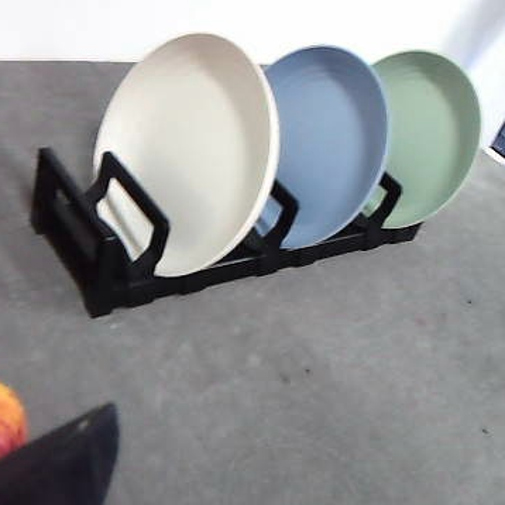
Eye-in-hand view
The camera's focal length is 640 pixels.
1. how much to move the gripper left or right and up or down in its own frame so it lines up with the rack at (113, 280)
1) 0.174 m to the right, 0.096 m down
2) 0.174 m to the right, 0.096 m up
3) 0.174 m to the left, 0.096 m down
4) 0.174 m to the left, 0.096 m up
3) 0.174 m to the left, 0.096 m down
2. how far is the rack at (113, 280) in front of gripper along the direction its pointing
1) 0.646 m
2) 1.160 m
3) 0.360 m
3) 0.360 m
